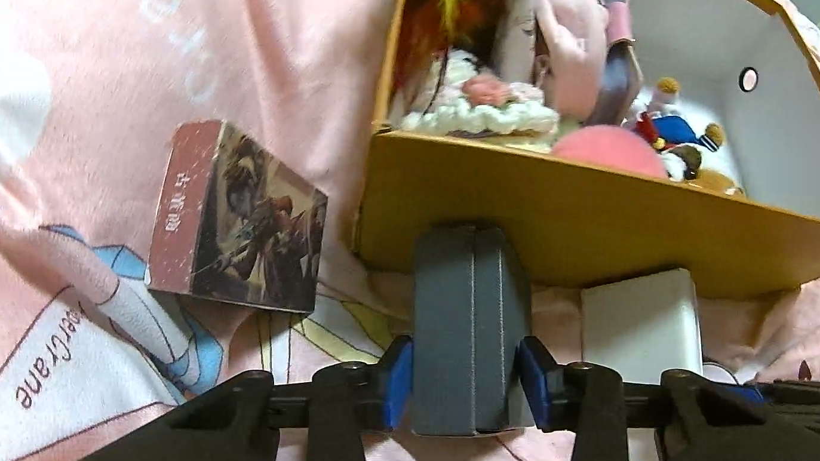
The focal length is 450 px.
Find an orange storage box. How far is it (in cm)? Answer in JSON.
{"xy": [587, 231], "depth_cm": 17.5}
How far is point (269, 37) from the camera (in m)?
0.182
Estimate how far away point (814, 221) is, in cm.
16.4
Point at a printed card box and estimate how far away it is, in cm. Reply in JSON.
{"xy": [241, 219], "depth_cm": 14.0}
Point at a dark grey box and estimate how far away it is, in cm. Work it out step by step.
Position in the image: (468, 320)
Edge pixels: (468, 436), (474, 222)
Size in pixels = sqrt((474 - 468)^2 + (436 - 222)^2) = 214 px
Physical size ≈ 7.5 cm
Depth = focal length * physical size / size in pixels = 450 * 7.5 / 214 = 15.8 cm
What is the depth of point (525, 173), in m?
0.139
